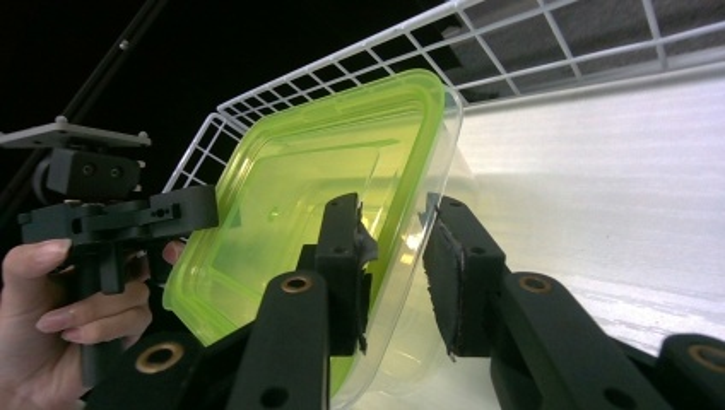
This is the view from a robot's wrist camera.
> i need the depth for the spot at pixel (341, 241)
0.077m
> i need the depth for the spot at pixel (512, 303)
0.064m
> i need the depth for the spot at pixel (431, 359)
0.132m
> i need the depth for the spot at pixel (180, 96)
1.060m
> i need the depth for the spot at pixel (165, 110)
1.036m
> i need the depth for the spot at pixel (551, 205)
0.127m
